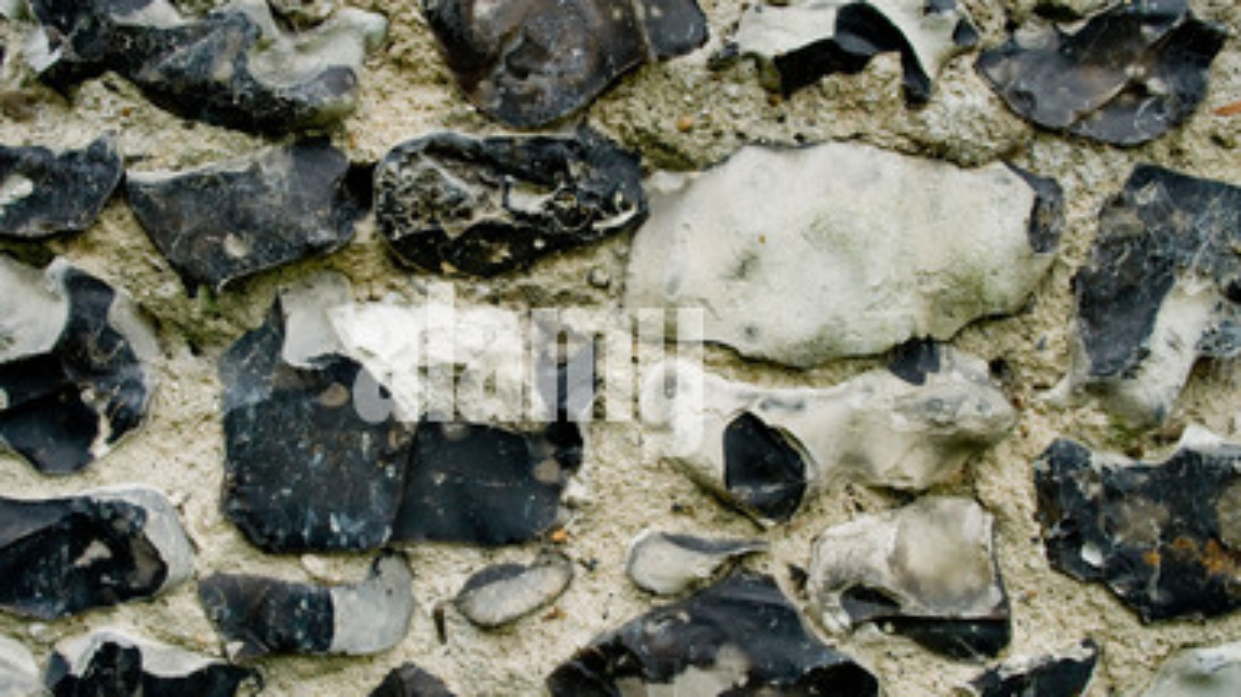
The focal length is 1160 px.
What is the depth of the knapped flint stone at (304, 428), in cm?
58.4
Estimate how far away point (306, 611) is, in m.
0.597
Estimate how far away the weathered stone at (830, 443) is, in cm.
57.8
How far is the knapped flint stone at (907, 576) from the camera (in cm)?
58.9
